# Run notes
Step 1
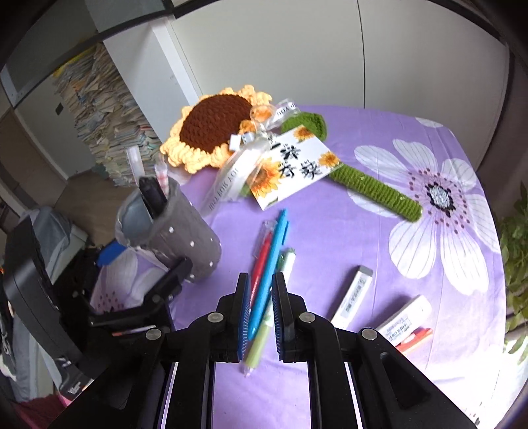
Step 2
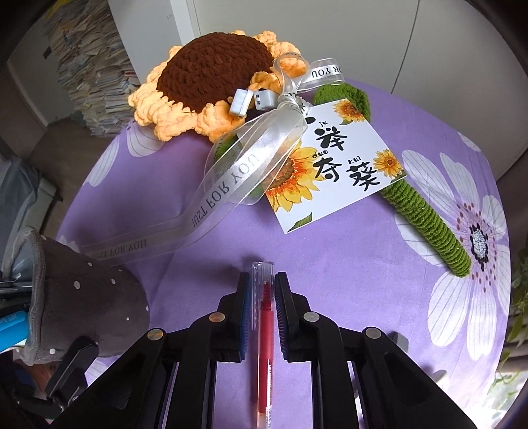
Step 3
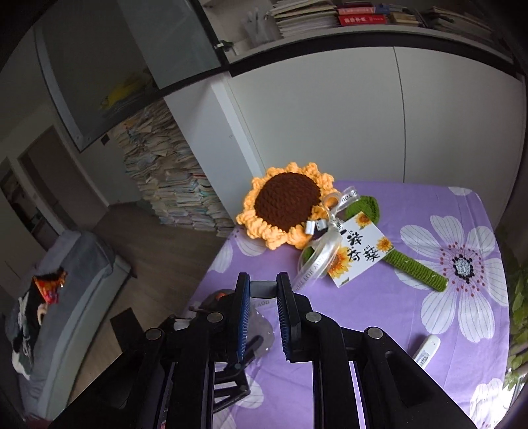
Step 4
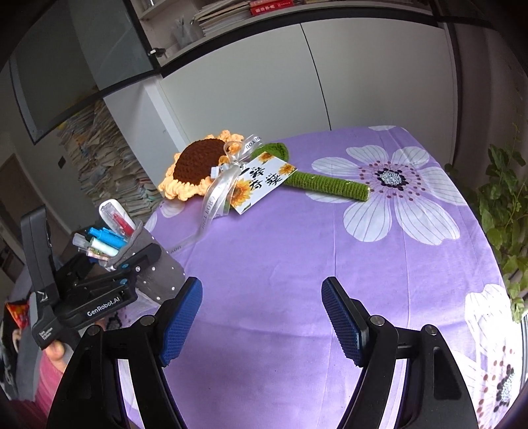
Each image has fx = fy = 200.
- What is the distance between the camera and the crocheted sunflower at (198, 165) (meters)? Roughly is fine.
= 0.36
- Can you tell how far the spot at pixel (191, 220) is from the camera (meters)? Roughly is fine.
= 0.35
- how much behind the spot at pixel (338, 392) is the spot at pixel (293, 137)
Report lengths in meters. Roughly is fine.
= 0.34
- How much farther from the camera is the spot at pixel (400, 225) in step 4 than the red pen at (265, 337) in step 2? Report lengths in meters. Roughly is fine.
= 0.09
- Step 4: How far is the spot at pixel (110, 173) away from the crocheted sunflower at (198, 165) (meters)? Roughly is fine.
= 1.03
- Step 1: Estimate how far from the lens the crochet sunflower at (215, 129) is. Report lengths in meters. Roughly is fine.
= 0.27
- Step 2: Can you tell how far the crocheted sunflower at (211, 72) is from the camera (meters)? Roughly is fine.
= 0.14
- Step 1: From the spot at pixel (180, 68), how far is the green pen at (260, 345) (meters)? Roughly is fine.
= 0.73
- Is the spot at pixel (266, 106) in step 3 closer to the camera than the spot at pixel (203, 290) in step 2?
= no
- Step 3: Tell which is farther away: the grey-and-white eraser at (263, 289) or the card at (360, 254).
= card
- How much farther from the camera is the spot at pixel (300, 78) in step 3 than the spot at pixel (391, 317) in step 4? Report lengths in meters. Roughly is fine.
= 0.33
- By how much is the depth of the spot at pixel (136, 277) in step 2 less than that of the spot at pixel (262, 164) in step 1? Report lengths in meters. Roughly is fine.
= 0.11
